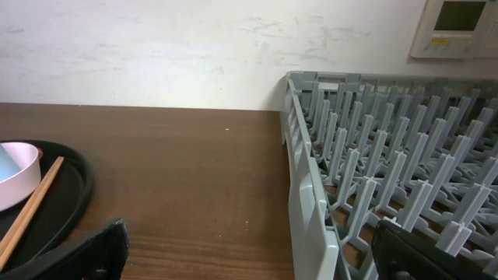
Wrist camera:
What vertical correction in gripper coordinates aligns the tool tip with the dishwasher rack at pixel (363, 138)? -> down 91 millimetres
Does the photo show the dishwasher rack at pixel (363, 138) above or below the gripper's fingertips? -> above
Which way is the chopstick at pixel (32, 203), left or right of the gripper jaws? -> left
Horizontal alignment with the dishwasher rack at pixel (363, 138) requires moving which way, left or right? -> right
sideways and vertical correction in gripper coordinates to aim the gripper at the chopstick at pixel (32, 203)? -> left 270 millimetres, then down 132 millimetres
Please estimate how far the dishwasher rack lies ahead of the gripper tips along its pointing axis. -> 286 millimetres
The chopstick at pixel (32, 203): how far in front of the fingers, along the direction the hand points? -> 178 millimetres
